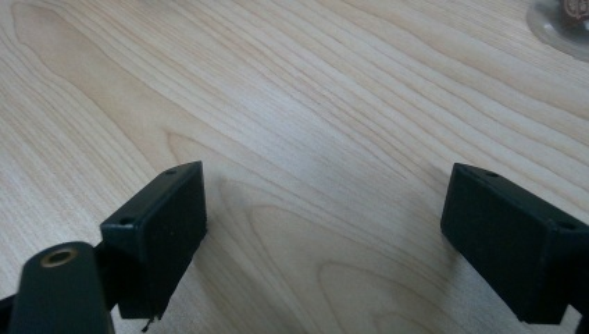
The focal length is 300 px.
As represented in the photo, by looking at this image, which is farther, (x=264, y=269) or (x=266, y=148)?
(x=266, y=148)

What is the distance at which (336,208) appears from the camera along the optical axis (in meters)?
0.10

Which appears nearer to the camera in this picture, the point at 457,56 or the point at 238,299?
the point at 238,299

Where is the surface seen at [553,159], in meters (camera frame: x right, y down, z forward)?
(0.097, -0.003, 0.113)

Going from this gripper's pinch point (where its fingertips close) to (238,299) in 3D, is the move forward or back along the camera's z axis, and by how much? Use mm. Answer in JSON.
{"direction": "back", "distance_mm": 21}

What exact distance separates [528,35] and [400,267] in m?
0.13

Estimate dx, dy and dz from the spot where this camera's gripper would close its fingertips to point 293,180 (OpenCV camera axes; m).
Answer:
(-0.009, -0.002, -0.003)

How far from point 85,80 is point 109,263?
0.11 metres

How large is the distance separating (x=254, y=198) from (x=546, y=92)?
130 millimetres

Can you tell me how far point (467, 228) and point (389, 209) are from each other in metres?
0.03

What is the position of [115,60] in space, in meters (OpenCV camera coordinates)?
(-0.082, -0.049, 0.138)

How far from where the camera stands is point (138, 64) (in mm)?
136

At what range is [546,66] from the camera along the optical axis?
0.13m

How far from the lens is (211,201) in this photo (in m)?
0.11

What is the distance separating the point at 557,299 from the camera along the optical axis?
61 mm

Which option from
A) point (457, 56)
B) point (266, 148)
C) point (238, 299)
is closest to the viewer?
point (238, 299)

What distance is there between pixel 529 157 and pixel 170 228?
127 millimetres

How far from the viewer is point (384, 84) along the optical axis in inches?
5.13

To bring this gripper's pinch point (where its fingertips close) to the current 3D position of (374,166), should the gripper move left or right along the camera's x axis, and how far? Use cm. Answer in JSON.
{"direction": "right", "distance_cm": 2.1}

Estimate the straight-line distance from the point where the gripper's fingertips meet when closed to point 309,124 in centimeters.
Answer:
2.5

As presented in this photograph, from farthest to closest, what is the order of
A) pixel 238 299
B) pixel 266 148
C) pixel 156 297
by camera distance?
pixel 266 148, pixel 238 299, pixel 156 297

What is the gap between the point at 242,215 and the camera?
0.340ft

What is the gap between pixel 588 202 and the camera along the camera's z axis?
4.12 inches

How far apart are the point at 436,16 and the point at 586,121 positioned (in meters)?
0.08

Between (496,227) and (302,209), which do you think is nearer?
(496,227)

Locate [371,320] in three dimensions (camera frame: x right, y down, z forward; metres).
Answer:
(0.023, 0.045, 0.089)

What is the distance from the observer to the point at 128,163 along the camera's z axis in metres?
0.11
